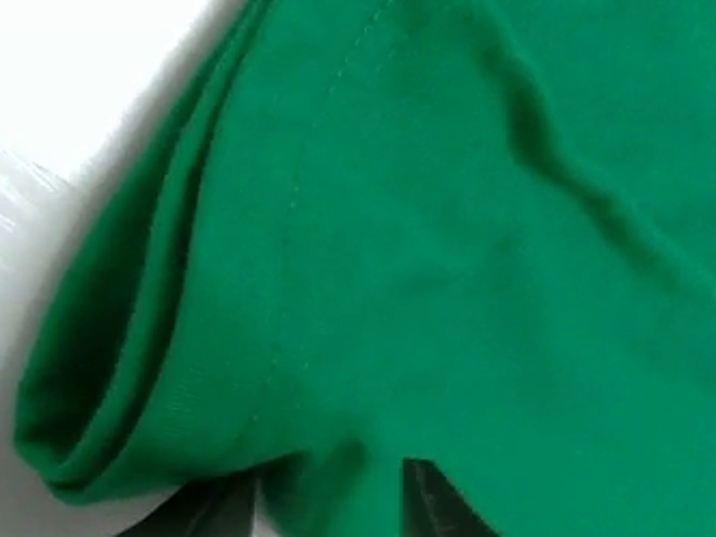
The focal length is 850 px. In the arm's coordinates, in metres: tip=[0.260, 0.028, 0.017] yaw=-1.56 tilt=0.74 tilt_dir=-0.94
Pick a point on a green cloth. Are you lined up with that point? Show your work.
Green cloth: pixel (615, 188)
Spot straight below the gripper: (298, 457)
Gap right in the picture ≈ 0.080 m
Gap up in the picture ≈ 0.037 m
Picture right, in the arm's axes = (cos(yaw), sin(yaw)) = (cos(-1.56), sin(-1.56)) = (0.011, -1.000)
Picture up, in the arm's axes = (-sin(yaw), cos(yaw)) = (1.000, 0.011)
Move = gap right · picture right + gap up · picture up = 0.080 · (0.011, -1.000) + 0.037 · (1.000, 0.011) = (0.038, -0.080) m
New position = tip + move = (0.260, 0.028) + (0.038, -0.080) = (0.298, -0.052) m
Length of the move = √(0.038² + (-0.080)²) = 0.089 m
Lined up (within 0.02 m)? 0.089 ≥ 0.02, so no
